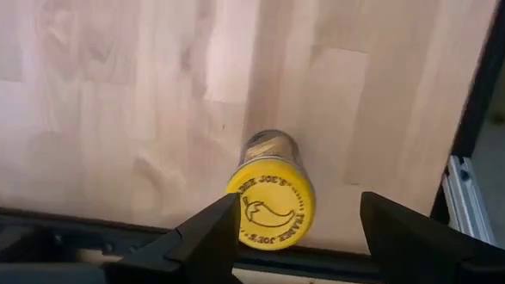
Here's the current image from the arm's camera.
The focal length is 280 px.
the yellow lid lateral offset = Left by 0.9cm
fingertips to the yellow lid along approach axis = 3.1cm
